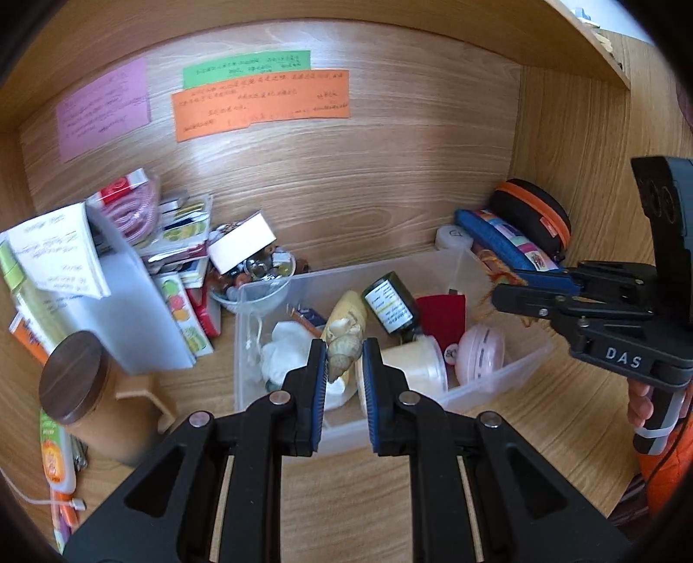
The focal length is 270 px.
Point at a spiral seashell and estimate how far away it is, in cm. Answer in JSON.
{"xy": [343, 350], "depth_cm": 12.1}
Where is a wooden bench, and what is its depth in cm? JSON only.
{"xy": [542, 442], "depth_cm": 16.9}
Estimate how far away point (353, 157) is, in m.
0.32
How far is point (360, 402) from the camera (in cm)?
21.5
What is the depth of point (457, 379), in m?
0.24
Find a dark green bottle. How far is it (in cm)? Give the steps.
Pixel: (391, 308)
Edges: (378, 321), (412, 296)
Size in pixels = √((412 - 378)² + (321 - 296)²) = 42 px
Real size ≈ 3.9 cm
Distance = focal length · real size / size in pixels = 270 · 3.9 / 42 = 25.1 cm
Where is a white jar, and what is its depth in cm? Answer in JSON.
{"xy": [418, 364], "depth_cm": 18.5}
